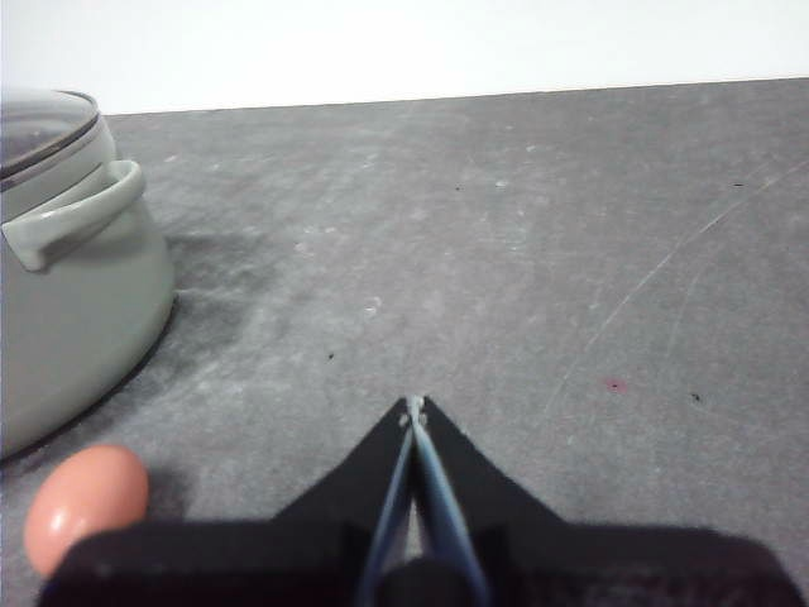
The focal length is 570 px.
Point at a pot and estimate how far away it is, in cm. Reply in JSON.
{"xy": [76, 316], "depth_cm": 28.1}
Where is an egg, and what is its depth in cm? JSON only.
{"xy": [86, 506], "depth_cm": 22.4}
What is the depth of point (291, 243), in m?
0.46
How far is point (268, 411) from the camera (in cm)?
30.5
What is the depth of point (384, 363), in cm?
32.5
